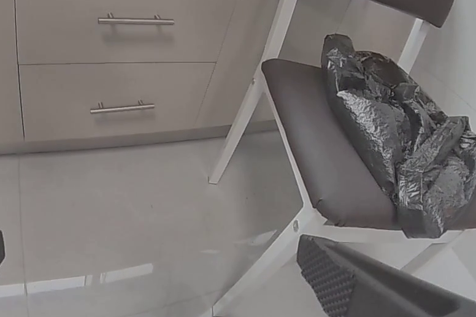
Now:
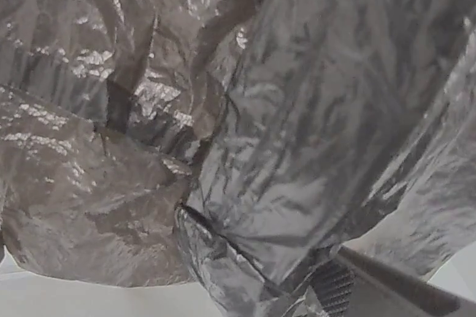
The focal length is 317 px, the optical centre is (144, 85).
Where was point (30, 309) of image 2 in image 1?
out of view
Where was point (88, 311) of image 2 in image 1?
out of view
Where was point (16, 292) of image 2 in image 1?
out of view
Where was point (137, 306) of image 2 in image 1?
out of view
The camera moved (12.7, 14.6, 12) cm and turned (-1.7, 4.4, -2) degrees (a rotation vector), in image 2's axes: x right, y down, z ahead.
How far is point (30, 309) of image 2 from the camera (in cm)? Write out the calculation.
Same point in image 1: out of view, so can't triangulate
Depth by eye ≈ 40.5 cm
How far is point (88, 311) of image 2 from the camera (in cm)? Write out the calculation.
Same point in image 1: out of view, so can't triangulate
Depth by eye ≈ 42.6 cm
